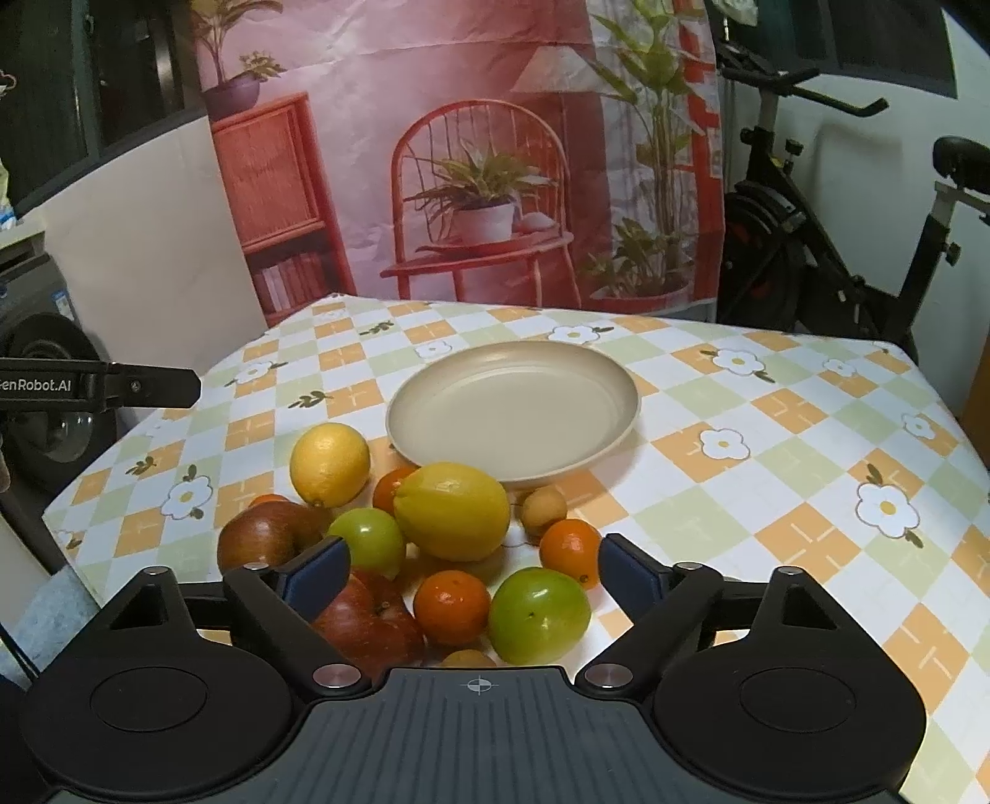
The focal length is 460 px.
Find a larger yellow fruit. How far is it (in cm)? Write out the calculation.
Pixel: (451, 509)
Endpoints: (394, 497), (508, 526)
Size in pixels = √((508 - 394)² + (526 - 497)²) = 118 px
Real size ≈ 6.4 cm
Distance = focal length · real size / size in pixels = 460 · 6.4 / 118 = 24.9 cm
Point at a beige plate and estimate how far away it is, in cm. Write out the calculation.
Pixel: (524, 411)
Endpoints: (387, 414), (637, 414)
Size in pixels = 637 - 387 = 250 px
Real size ≈ 19.2 cm
Distance = focal length · real size / size in pixels = 460 · 19.2 / 250 = 35.3 cm
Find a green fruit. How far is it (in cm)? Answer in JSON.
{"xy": [541, 612], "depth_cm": 18.5}
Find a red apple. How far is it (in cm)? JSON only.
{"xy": [369, 623], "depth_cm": 18.3}
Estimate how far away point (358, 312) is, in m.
0.658
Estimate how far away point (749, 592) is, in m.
0.081
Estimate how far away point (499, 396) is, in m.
0.398
